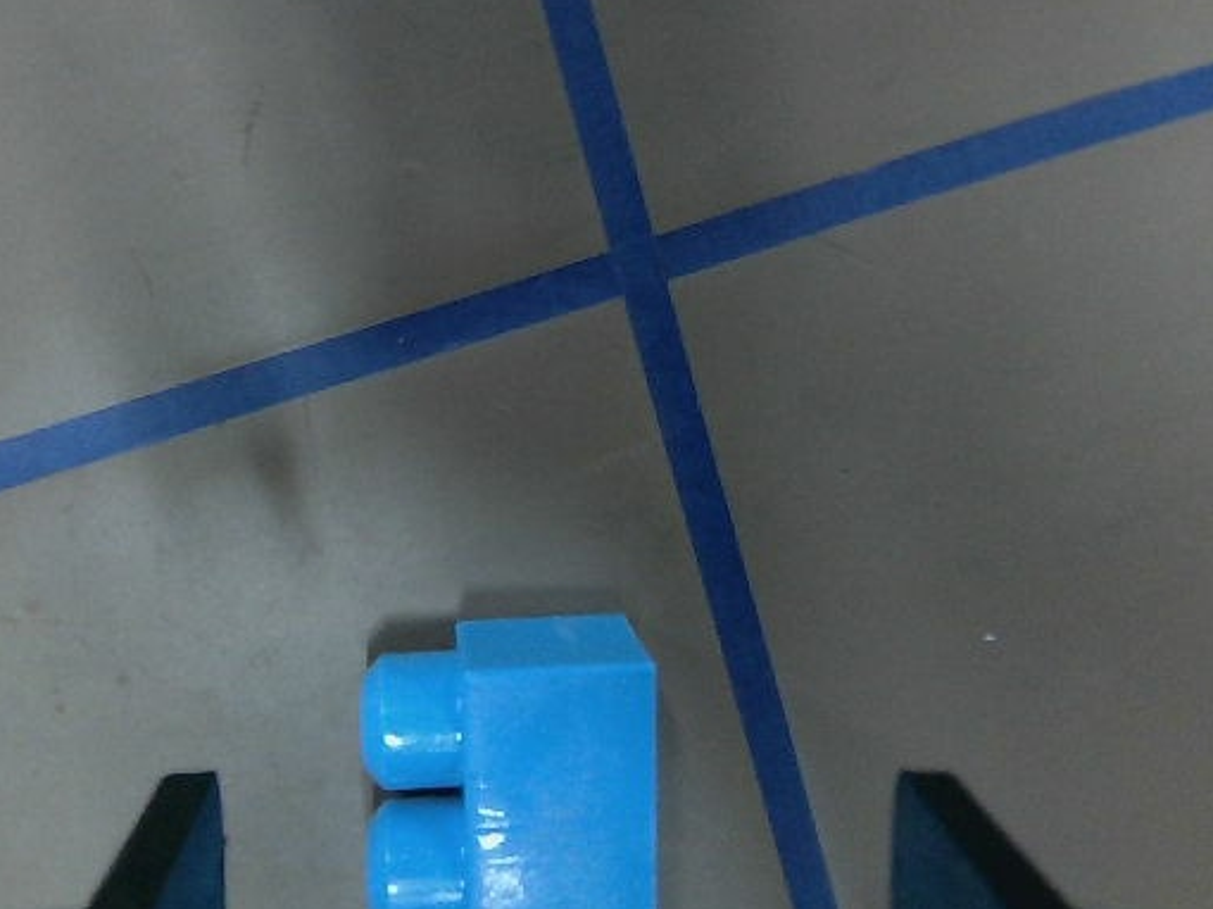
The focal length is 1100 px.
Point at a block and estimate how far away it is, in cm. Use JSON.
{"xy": [529, 724], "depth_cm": 21.2}
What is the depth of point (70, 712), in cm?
23.7
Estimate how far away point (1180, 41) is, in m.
0.238
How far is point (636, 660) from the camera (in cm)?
21.5
